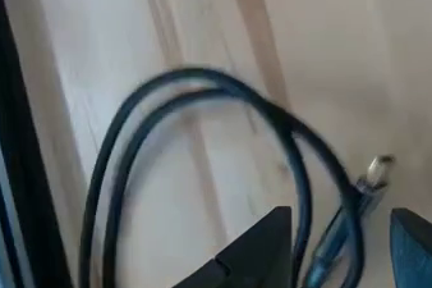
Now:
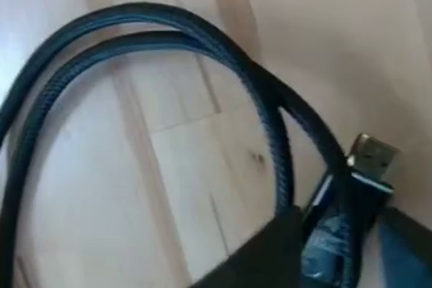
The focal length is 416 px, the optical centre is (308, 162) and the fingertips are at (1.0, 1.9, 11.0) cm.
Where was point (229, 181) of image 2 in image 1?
[262, 186]
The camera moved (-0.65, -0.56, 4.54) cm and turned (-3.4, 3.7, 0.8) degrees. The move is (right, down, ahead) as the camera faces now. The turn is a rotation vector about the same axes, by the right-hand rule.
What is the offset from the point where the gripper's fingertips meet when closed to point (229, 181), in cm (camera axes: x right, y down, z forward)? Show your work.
Match in image 1: (262, 186)
Lens distortion: small
Without the rotation = (262, 186) rotated by (3.4, -3.7, -0.8) degrees = (235, 162)
Parallax in y = 162 − 181 = -19 px
Pixels from centre = 162 − 162 = 0 px
Depth = (focal length × move down − pixels from centre × move ahead) / parallax = (416 × (-0.56) − 0 × 4.54) / (-19) = (-232.96 − 0) / (-19) = -232.96 / (-19) = 12.3 cm
Right of the camera = (x − centre x) × depth / focal length = (229 − 308) × 12.3 / 416 = -2.3 cm
Down from the camera = (y − centre y) × depth / focal length = (181 − 162) × 12.3 / 416 = 0.6 cm
From the fingertips = (right, down, depth) − fingertips = (-2.3, 0.6, 12.3) − (1.0, 1.9, 11.0) = (-3.3, -1.3, 1.3) cm
Between the fingers? no
